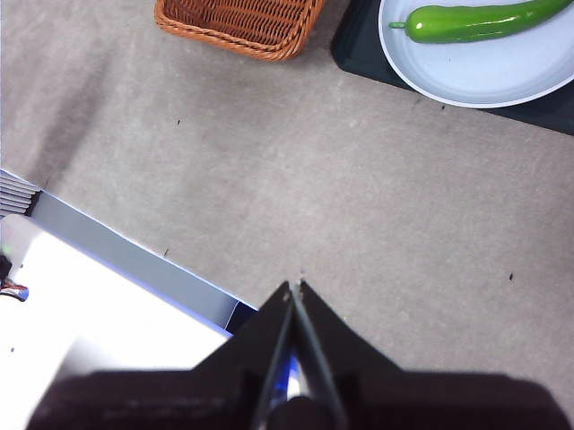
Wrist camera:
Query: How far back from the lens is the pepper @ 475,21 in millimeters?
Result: approximately 360 millimeters
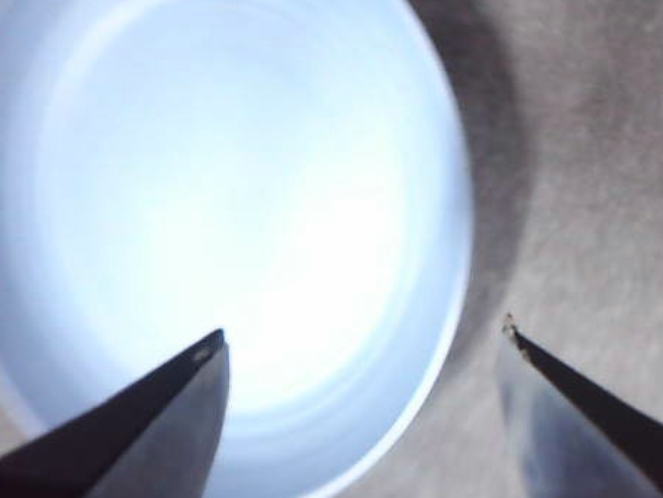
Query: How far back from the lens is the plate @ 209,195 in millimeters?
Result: approximately 235 millimeters
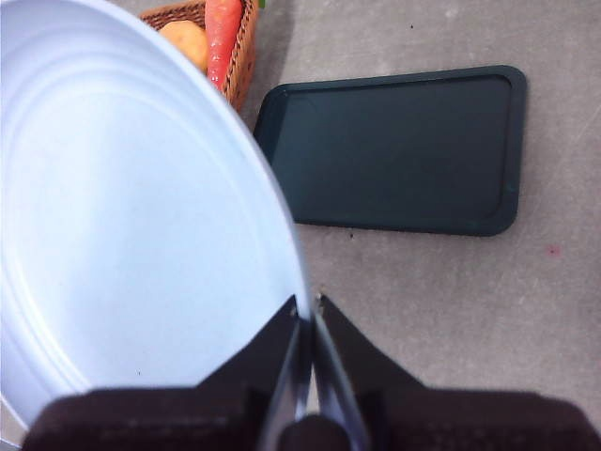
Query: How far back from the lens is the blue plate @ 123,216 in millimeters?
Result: approximately 172 millimeters
